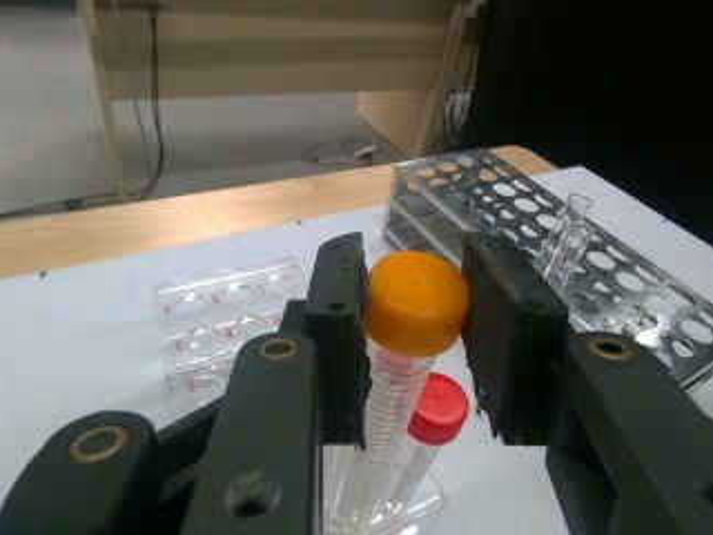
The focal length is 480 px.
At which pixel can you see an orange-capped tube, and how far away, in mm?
(415,302), 94 mm

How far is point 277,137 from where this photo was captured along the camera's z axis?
2092 millimetres

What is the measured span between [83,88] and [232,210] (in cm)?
229.8

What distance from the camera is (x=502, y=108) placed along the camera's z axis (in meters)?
1.451

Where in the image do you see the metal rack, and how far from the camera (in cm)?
(604, 297), 29.0 cm

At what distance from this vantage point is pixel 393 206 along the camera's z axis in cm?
40.7

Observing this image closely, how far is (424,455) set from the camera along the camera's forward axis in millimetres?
158

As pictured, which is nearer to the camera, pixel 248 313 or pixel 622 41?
pixel 248 313

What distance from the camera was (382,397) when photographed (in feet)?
0.364

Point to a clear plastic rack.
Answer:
[223,306]

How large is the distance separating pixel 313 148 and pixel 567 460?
2078 mm

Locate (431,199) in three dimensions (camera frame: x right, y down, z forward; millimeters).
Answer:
(56, -51, 360)

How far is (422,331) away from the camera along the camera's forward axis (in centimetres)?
9.5

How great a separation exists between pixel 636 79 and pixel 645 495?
1303mm

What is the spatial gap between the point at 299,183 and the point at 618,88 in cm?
98.5

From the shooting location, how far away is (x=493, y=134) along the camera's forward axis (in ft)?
4.928

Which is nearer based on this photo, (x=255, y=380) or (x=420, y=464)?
(x=255, y=380)

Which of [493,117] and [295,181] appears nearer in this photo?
[295,181]

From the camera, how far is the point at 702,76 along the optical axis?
0.973m

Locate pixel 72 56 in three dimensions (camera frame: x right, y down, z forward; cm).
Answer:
(-152.1, -112.8, 257.5)
